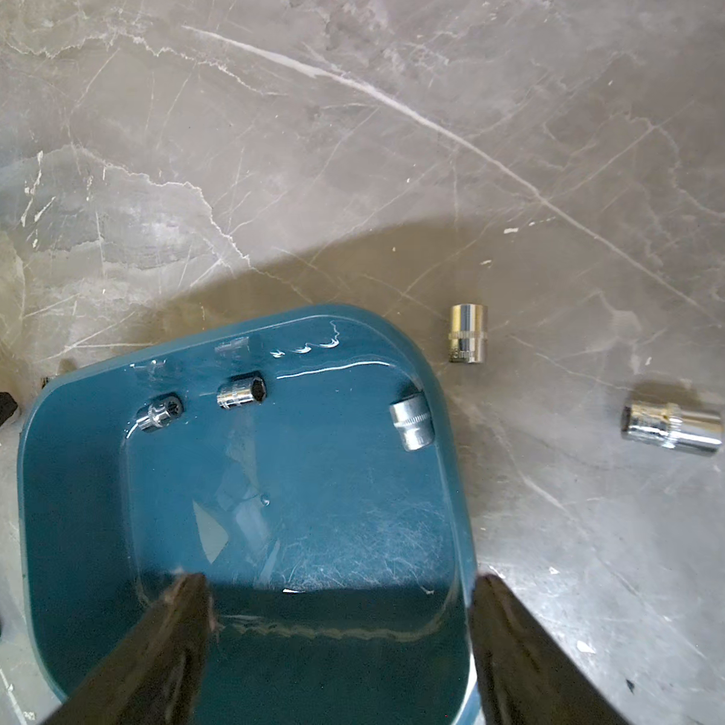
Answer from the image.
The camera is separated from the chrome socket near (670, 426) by 157 mm.
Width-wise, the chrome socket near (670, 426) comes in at 16 mm.
